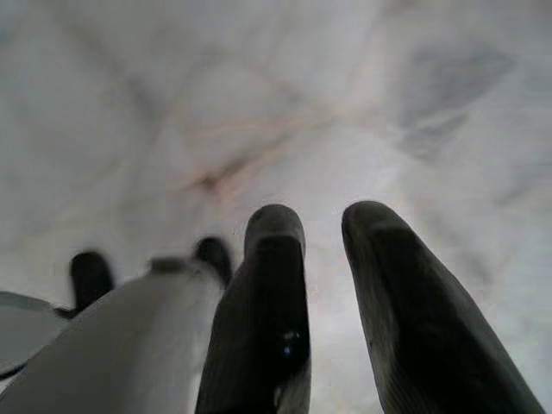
How far away does pixel (x=276, y=128) sit from the point where this was shot?
I'd say 62.0 cm.
what is distance of pixel (x=231, y=163) to the camera
About 62.1 cm.
Distance of pixel (x=283, y=139) from the lens?
The camera is 62.1 cm from pixel (x=283, y=139).
Can you tell if pixel (x=153, y=243) is more than 30 cm away from the camera?
yes
I want to know how far pixel (x=377, y=176) is from the camera.
Roughly 62.5 cm from the viewpoint.
How far back from the lens is pixel (x=259, y=166)?
Around 62.2 cm.
the depth at pixel (x=224, y=157)?
I'd say 62.0 cm.
Now find how far pixel (x=283, y=139) is from pixel (x=231, y=163).
About 10.2 cm apart.
